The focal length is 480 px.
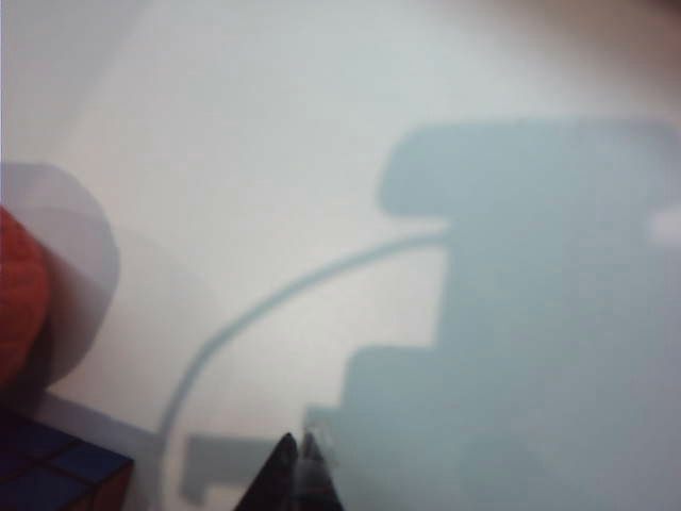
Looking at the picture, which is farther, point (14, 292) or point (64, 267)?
point (64, 267)

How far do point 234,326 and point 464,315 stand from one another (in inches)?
2.76

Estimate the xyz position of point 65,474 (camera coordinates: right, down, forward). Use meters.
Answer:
(-0.079, 0.062, 0.136)

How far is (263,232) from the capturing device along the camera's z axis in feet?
0.487

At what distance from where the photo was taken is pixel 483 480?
0.467 ft

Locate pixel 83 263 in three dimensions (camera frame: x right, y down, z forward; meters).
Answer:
(-0.084, 0.003, 0.156)

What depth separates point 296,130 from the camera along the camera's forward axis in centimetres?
14.6

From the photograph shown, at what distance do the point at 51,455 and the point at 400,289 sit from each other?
11.5cm

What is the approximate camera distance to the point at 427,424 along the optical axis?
0.144 m

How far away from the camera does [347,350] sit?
14.7 cm

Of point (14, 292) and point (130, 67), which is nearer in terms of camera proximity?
point (14, 292)

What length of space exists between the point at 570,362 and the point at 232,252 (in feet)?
0.344

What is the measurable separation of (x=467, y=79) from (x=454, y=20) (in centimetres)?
1.7

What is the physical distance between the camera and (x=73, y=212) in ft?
0.509

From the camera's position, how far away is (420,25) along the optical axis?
5.50 inches

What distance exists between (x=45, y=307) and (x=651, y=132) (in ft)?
0.594

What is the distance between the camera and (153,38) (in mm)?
149

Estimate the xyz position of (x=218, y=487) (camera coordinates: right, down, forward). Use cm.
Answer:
(-4.0, 7.3, 15.2)

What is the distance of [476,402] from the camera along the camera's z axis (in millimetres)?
142
